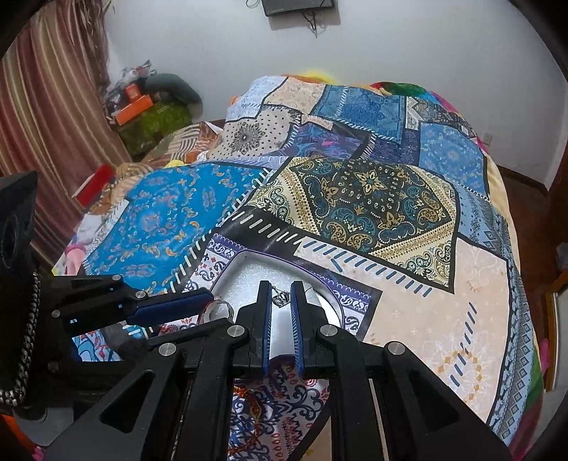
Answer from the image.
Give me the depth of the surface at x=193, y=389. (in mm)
49mm.
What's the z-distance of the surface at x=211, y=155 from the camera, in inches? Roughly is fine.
22in.
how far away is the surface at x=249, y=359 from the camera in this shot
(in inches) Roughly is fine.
3in.
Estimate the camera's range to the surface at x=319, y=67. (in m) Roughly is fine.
1.01m.
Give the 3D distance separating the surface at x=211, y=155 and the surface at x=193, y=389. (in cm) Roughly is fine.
61cm.
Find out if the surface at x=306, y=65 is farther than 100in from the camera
No.
